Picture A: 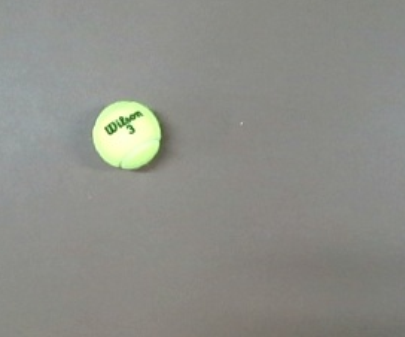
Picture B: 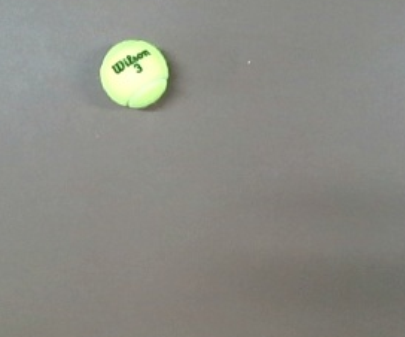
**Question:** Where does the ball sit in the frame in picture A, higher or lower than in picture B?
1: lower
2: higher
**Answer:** 1: lower

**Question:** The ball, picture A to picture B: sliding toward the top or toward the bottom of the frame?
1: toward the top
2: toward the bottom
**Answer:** 1: toward the top

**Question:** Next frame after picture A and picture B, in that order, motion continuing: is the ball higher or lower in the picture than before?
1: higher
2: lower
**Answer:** 1: higher

